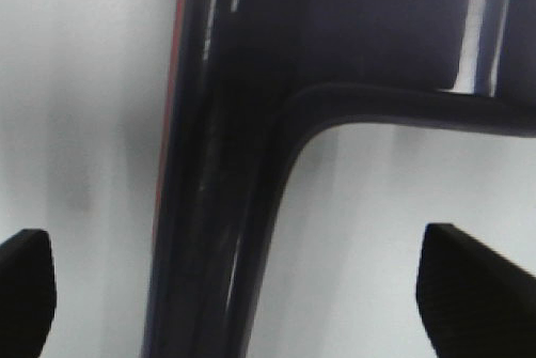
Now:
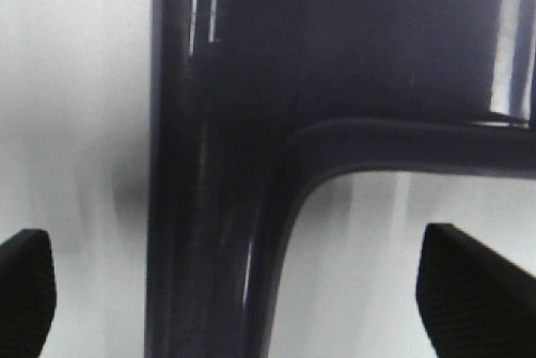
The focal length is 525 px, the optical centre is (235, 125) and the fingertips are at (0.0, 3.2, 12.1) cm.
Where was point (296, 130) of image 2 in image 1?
[291, 94]
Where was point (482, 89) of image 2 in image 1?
[452, 61]
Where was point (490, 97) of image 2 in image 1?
[459, 69]
